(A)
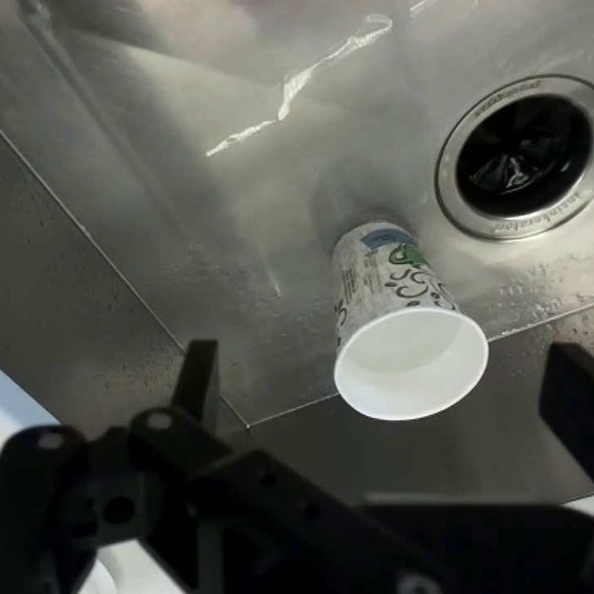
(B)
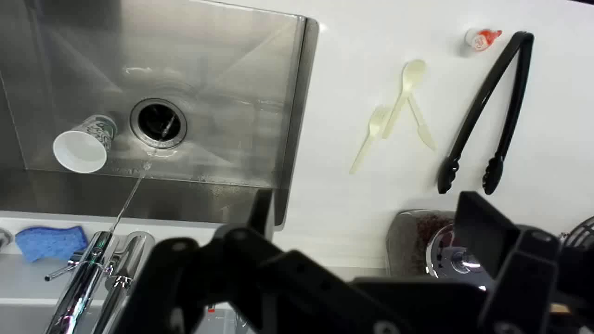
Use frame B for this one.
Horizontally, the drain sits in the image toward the left.
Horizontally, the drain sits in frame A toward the right.
